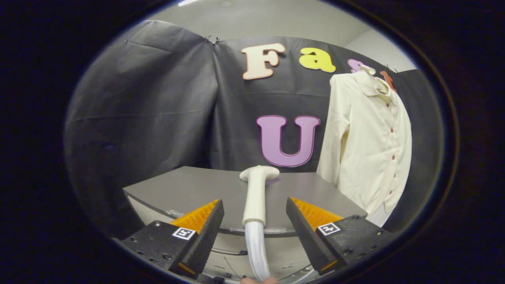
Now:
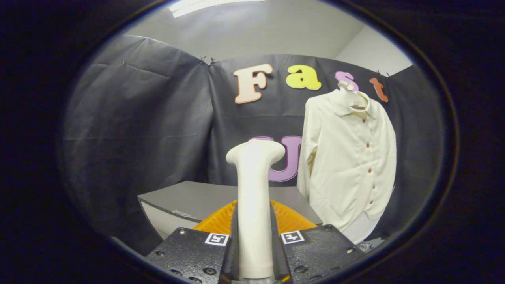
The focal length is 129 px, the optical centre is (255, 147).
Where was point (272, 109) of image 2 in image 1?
[285, 87]
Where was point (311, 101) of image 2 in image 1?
[338, 78]
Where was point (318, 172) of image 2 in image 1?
[350, 155]
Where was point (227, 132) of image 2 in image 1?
[232, 110]
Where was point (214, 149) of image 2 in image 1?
[217, 128]
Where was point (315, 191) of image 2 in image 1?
[347, 177]
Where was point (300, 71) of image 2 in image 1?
[313, 53]
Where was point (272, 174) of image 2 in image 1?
[283, 158]
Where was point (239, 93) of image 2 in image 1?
[247, 69]
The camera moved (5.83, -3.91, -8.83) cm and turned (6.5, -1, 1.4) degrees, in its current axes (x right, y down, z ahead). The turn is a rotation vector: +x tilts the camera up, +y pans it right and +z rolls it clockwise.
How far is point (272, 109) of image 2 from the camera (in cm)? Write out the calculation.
In image 1: (285, 87)
Lens distortion: too large to triangulate
Estimated depth ~ 69.9 cm
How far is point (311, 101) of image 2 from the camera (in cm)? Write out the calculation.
In image 1: (338, 78)
Lens distortion: too large to triangulate
Estimated depth ~ 38.8 cm
